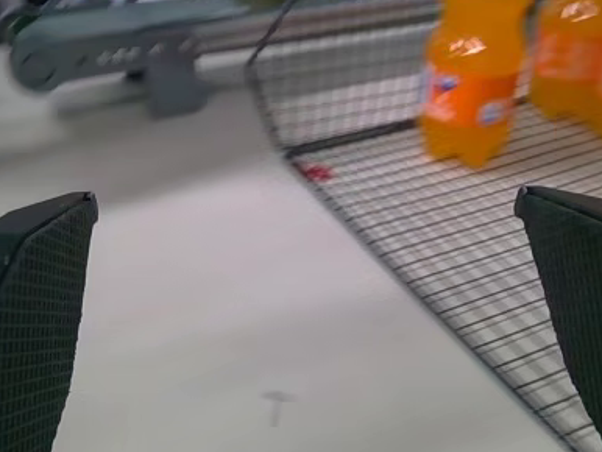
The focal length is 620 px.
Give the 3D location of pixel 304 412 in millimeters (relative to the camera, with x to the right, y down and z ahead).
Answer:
(1, 77, 261)

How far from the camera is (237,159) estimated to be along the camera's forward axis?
0.445 metres

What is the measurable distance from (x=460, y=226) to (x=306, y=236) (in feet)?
0.305

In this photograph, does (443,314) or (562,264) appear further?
(443,314)

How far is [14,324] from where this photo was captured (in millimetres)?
69

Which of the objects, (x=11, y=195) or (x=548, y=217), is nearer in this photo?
(x=548, y=217)

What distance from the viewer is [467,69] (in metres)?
0.397

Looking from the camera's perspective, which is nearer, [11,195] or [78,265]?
[78,265]

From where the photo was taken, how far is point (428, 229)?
0.374 m

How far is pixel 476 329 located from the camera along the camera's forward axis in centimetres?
30.4

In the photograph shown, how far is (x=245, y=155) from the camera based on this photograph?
45.0 cm

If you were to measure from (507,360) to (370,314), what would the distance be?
0.065 metres

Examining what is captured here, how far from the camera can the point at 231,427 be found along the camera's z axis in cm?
25.4

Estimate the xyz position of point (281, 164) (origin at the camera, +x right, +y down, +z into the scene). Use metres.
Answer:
(-0.014, -0.044, 0.439)

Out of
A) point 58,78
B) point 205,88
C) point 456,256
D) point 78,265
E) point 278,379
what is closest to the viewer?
point 78,265

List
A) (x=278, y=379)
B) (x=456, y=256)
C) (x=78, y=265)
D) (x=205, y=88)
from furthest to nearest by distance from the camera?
1. (x=205, y=88)
2. (x=456, y=256)
3. (x=278, y=379)
4. (x=78, y=265)

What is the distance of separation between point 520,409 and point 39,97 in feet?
1.558

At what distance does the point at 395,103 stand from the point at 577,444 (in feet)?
1.092

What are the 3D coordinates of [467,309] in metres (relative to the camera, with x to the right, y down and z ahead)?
(0.082, 0.041, 0.317)

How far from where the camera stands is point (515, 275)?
34.0 cm

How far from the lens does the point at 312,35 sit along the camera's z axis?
1.766ft

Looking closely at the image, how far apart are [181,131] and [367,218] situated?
184 mm

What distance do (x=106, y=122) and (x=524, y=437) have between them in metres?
0.389
